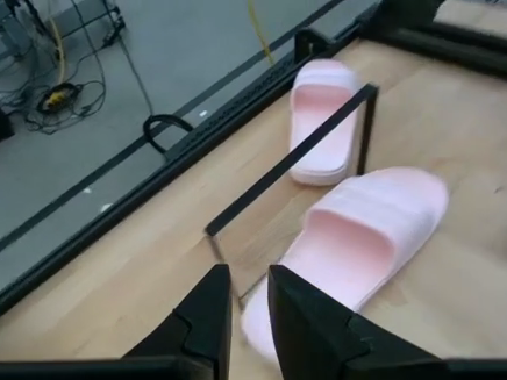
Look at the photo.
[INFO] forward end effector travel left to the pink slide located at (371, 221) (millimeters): 211
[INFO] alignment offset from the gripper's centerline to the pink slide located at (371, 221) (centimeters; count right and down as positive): (+12.8, +6.5)
